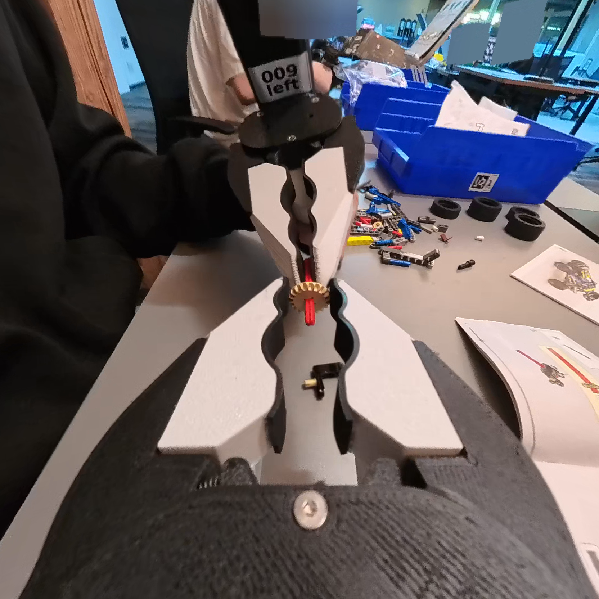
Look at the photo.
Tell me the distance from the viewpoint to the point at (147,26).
107.8 cm
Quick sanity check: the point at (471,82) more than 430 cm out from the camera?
no
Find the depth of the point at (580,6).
340.8 cm
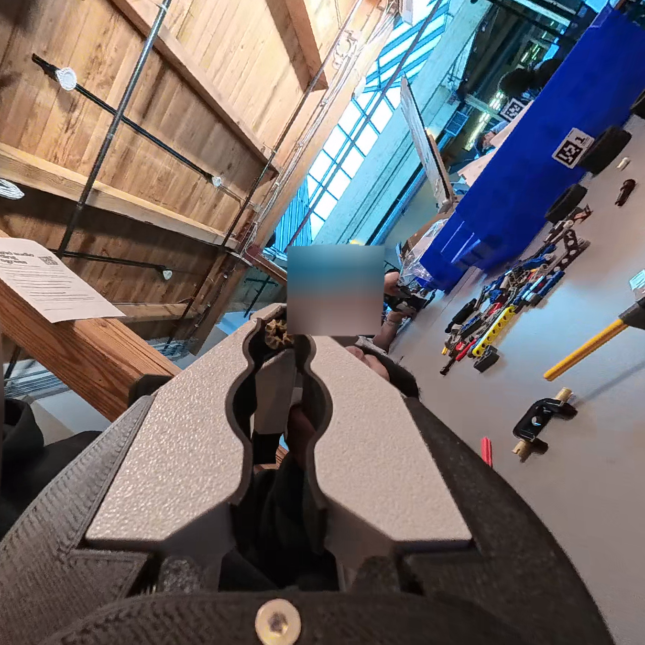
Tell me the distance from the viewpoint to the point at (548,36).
513.1 cm
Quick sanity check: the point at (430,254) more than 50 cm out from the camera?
yes
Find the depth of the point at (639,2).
512.7 cm
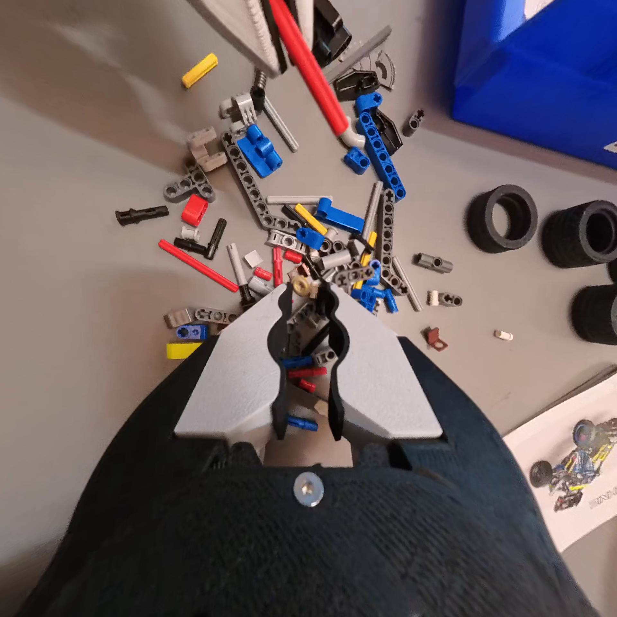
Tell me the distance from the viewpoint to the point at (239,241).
15.0 cm
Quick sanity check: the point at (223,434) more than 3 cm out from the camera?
yes
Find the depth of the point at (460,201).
17.8 cm
